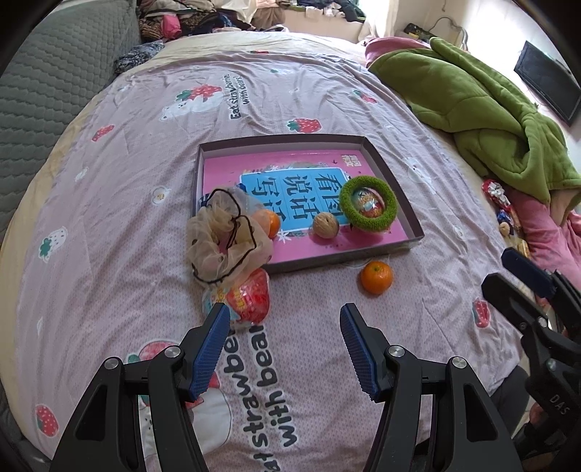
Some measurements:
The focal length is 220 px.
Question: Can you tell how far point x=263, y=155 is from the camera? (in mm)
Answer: ~370 mm

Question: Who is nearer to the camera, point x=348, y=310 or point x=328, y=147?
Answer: point x=348, y=310

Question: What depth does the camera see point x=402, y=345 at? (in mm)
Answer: ~251 mm

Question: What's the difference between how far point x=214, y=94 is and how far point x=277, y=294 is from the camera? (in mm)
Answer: ~181 mm

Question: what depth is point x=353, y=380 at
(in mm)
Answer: ~227 mm

